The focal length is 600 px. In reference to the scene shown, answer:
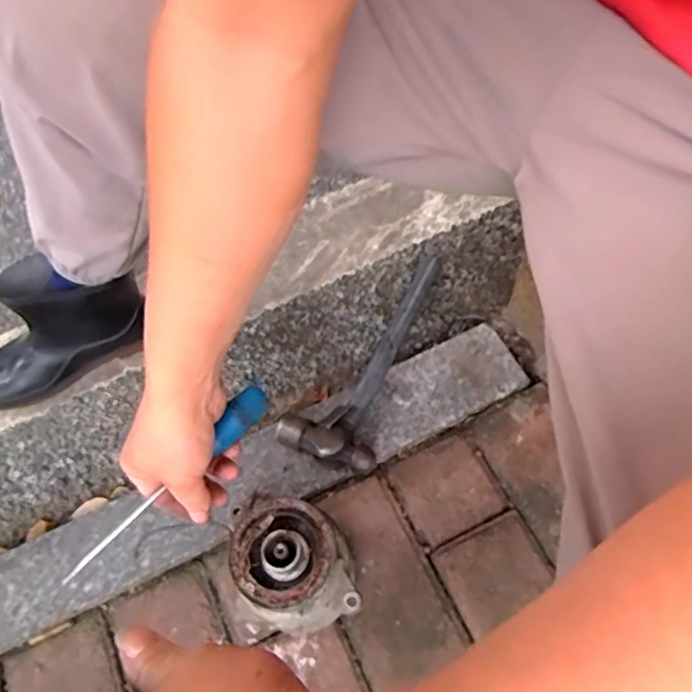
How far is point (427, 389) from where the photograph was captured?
750 mm

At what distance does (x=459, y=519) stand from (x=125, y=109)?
1.756 ft

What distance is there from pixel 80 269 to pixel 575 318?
0.507 m

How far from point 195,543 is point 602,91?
0.600 m

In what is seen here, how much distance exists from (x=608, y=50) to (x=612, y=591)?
0.917ft

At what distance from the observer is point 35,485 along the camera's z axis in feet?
2.377

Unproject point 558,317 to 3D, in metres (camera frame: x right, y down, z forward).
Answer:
(0.114, -0.015, 0.319)

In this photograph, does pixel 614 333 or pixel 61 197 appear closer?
pixel 614 333

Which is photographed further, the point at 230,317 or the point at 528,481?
the point at 528,481

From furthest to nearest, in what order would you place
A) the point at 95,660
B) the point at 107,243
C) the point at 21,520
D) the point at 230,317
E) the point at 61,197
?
the point at 21,520 > the point at 95,660 > the point at 107,243 > the point at 61,197 > the point at 230,317

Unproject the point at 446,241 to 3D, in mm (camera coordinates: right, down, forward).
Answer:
(149, -154, 882)

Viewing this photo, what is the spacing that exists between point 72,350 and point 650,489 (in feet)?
2.239

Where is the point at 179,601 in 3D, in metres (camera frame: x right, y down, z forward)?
(-0.185, 0.284, 0.663)

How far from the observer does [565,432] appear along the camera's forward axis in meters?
0.295

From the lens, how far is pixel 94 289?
0.683 meters

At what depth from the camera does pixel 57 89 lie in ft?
1.313

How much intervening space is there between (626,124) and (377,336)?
50.3cm

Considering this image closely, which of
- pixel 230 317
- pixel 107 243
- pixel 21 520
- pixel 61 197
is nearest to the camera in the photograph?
pixel 230 317

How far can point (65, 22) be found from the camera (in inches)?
15.05

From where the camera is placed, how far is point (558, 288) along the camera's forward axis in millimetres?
325

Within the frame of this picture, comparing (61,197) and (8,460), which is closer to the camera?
(61,197)

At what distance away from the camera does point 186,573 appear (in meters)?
0.681

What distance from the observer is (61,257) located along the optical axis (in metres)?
0.614
